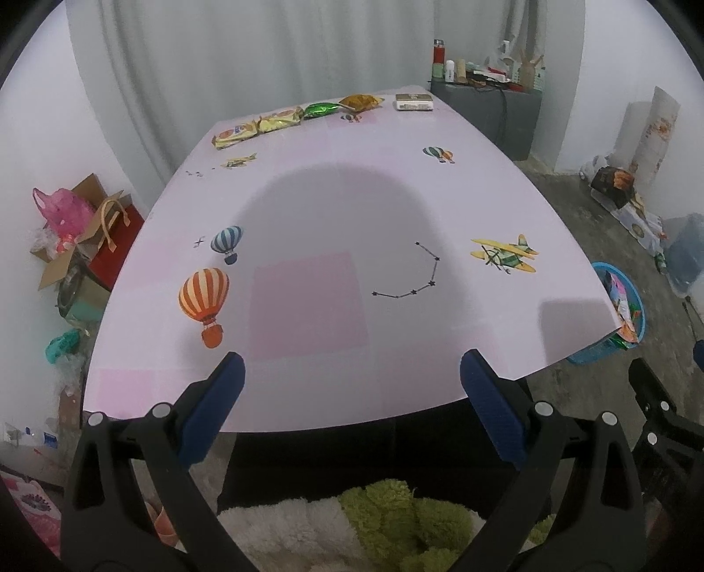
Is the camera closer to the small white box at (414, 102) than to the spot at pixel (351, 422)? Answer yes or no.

no

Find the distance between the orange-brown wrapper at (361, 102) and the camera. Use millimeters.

437 millimeters

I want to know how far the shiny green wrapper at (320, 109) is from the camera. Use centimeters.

45.3 centimeters

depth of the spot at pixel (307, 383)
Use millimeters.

176 millimeters

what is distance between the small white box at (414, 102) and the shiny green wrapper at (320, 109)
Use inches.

7.3 inches

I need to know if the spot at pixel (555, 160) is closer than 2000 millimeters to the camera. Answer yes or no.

yes

